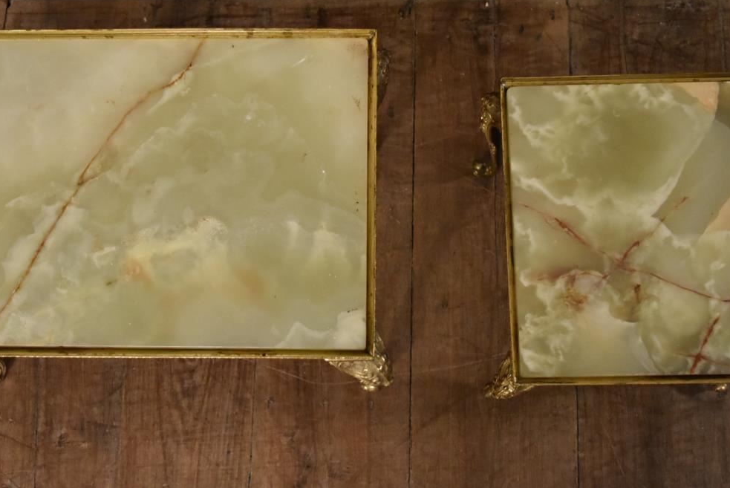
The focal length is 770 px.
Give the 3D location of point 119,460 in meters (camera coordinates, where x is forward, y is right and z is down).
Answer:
(1.76, -0.55, 0.49)

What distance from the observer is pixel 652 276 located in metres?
1.37

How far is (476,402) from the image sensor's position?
1.78 metres

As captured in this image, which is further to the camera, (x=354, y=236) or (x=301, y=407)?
(x=301, y=407)

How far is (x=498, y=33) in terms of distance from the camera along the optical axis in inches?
74.1

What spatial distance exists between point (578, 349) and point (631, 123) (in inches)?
16.8

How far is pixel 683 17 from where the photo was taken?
6.22ft

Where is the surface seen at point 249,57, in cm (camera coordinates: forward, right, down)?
(143, -22, -35)

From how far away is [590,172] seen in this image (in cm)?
141

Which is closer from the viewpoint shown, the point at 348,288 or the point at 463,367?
the point at 348,288

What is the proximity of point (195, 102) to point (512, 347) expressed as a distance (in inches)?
28.5

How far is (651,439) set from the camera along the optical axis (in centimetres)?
177

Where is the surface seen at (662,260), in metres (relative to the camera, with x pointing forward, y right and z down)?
(1.38, 0.52, 0.03)

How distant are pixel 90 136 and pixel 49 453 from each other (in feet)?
2.61

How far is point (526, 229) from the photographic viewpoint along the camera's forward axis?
1396mm

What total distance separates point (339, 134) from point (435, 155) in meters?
0.50

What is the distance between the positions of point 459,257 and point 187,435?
2.43ft

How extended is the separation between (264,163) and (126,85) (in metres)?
0.30

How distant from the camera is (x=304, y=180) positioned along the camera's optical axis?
138cm

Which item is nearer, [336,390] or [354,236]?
[354,236]

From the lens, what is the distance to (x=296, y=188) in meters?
1.38
